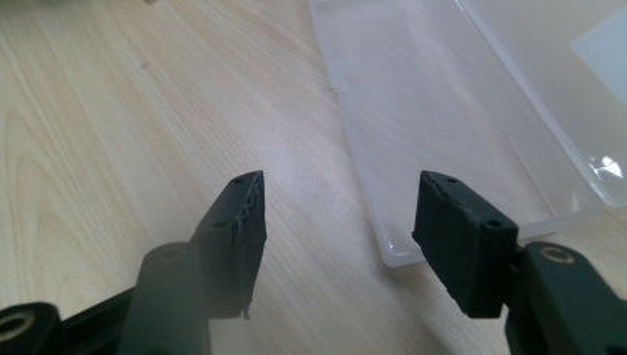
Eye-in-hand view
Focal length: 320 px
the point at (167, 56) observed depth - 19.6 centimetres.
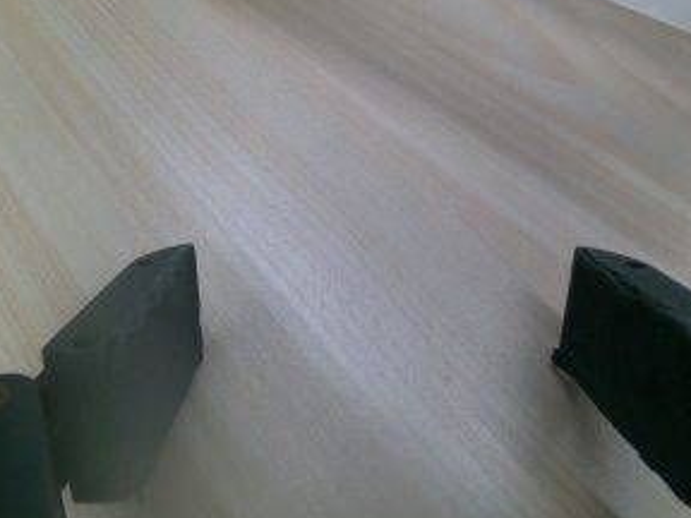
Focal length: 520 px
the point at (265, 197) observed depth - 12.2 centimetres.
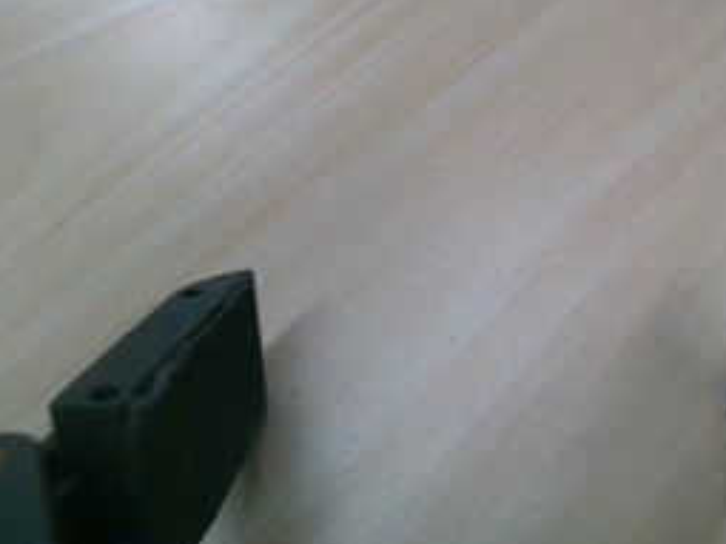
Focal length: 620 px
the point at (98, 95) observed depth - 14.6 centimetres.
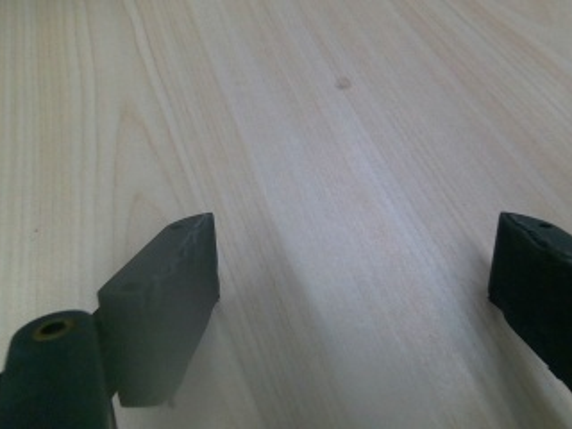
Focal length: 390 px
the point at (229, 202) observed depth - 12.4 centimetres.
